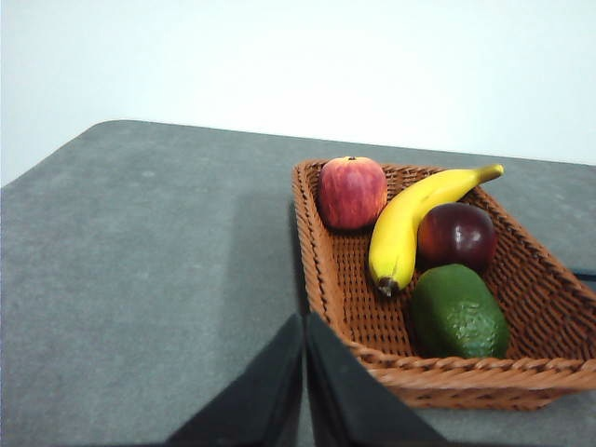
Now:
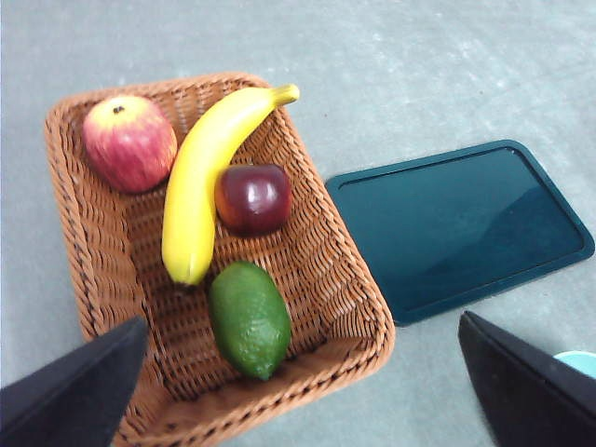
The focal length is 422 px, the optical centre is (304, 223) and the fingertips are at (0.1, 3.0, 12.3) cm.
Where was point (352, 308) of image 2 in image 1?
[582, 340]
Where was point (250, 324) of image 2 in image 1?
[467, 303]
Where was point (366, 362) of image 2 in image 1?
out of view
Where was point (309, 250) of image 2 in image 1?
[517, 295]
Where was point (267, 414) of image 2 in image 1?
[493, 376]
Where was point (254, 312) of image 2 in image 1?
[470, 294]
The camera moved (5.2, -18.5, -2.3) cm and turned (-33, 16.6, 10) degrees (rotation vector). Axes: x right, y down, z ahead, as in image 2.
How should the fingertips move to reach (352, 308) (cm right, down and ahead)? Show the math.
Match in image 1: (582, 340)
Lens distortion: small
With the camera's turn undone = (582, 340) rotated by (33, -16.6, -10) degrees = (430, 54)
Shift in y = 54 - 308 = -254 px
Pixels from centre = 54 - 223 = -169 px
Depth = (focal length * move down - pixels from centre * move ahead) / shift = (422 * (-18.5) - (-169) * (-2.3)) / (-254) = (-7807 - 388.7) / (-254) = -8195.7 / (-254) = 32.3 cm
Right of the camera = (x - centre x) * depth / focal length = (352 - 304) * 32.3 / 422 = 3.7 cm
Down from the camera = (y - centre y) * depth / focal length = (308 - 223) * 32.3 / 422 = 6.5 cm
Offset = (right, down, depth) - fingertips = (3.7, 6.5, 32.3) - (0.1, 3.0, 12.3) = (3.6, 3.5, 20.0) cm
Between the fingers? no
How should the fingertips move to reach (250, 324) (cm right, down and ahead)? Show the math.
Match in image 1: (467, 303)
Lens distortion: small
With the camera's turn undone = (467, 303) rotated by (33, -16.6, -10) degrees = (331, 33)
Shift in y = 33 - 324 = -291 px
Pixels from centre = 33 - 223 = -190 px
Depth = (focal length * move down - pixels from centre * move ahead) / shift = (422 * (-18.5) - (-190) * (-2.3)) / (-291) = (-7807 - 437) / (-291) = -8244 / (-291) = 28.3 cm
Right of the camera = (x - centre x) * depth / focal length = (250 - 304) * 28.3 / 422 = -3.6 cm
Down from the camera = (y - centre y) * depth / focal length = (324 - 223) * 28.3 / 422 = 6.8 cm
Offset = (right, down, depth) - fingertips = (-3.6, 6.8, 28.3) - (0.1, 3.0, 12.3) = (-3.7, 3.8, 16.0) cm
Between the fingers? no
